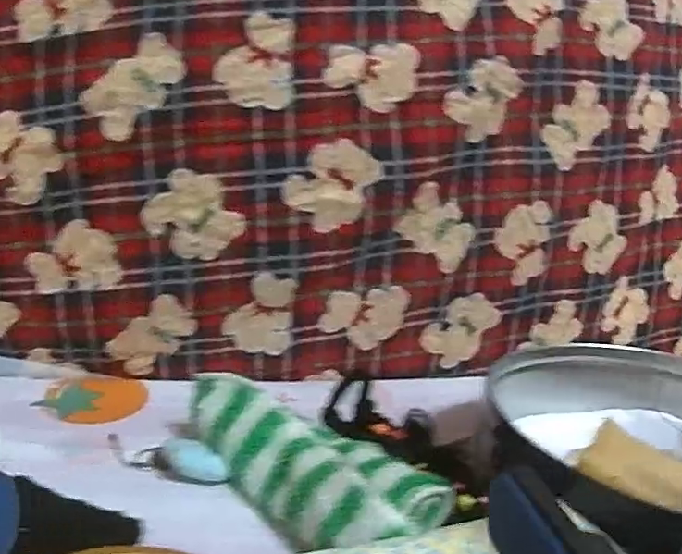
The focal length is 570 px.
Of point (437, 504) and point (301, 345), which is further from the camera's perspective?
point (301, 345)

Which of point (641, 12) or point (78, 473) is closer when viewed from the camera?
point (78, 473)

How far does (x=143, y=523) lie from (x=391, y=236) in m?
0.302

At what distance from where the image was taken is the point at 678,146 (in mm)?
535

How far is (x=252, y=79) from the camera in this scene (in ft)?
1.343

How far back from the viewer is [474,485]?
0.290 metres

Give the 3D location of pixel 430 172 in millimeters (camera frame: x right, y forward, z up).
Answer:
(74, 455, 85)

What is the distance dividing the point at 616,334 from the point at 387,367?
0.886 feet

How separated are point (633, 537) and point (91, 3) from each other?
1.570 ft

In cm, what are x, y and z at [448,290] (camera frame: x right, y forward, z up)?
(9.7, 50.3, -1.2)

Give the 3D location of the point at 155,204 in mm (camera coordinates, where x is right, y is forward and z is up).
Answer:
(-141, 416, 57)

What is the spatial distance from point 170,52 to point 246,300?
0.207 m

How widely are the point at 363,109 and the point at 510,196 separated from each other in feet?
0.510

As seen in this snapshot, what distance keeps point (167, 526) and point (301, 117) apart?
305 millimetres

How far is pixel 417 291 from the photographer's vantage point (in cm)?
49.6

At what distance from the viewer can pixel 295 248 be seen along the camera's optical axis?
17.65 inches

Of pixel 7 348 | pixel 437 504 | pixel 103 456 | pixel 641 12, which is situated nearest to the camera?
pixel 437 504

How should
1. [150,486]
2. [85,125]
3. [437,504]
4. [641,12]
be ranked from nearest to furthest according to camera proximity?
[437,504] < [150,486] < [85,125] < [641,12]

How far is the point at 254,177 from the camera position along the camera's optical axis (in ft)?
1.402

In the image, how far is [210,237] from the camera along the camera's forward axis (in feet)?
1.415

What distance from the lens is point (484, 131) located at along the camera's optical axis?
0.461 m

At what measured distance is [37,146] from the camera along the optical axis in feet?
1.245

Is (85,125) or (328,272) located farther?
(328,272)
